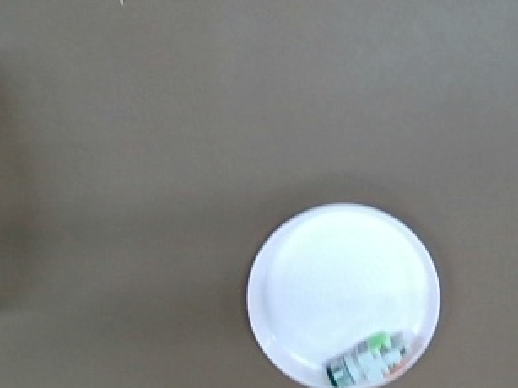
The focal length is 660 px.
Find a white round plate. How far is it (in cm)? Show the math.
Pixel: (343, 275)
Endpoints: (248, 298), (439, 298)
Size in pixels = 439 − 248 = 191 px
Real size ≈ 18.5 cm
Distance = focal length × real size / size in pixels = 660 × 18.5 / 191 = 63.9 cm
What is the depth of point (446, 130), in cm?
62.3
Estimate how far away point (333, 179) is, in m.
0.630
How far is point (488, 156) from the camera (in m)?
0.626
